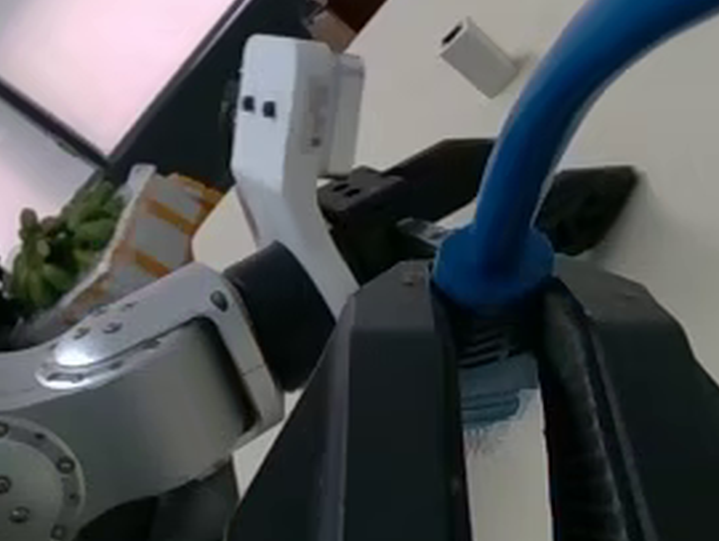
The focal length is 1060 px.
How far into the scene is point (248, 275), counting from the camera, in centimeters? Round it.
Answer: 31 centimeters.
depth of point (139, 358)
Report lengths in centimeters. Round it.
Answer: 29 centimeters.
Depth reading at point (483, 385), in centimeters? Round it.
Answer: 10 centimeters.
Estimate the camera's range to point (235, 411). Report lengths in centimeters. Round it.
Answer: 31 centimeters.
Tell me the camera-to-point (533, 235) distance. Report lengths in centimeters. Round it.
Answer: 9 centimeters.
